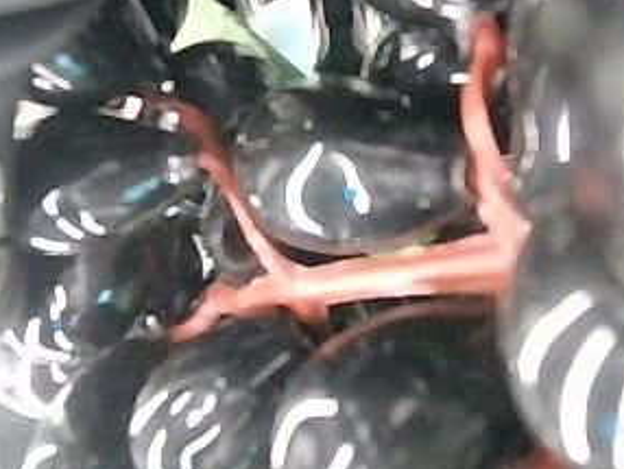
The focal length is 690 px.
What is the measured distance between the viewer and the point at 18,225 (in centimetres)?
8.5

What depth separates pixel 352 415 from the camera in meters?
0.07

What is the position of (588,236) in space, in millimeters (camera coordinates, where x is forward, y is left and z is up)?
(54, -22, 0)

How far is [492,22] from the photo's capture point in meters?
0.07

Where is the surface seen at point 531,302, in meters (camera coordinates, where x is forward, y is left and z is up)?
(0.057, -0.018, -0.005)

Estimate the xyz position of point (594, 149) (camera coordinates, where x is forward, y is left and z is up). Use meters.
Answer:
(0.051, -0.021, 0.006)

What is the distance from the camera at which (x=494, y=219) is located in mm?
72

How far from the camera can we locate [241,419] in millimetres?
81

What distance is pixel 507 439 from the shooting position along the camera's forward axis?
0.06 metres

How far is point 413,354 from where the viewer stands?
0.07 meters

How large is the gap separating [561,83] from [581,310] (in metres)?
0.02

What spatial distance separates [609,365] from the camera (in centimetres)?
5.2

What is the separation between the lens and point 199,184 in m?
0.09

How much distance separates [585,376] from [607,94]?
0.070 ft
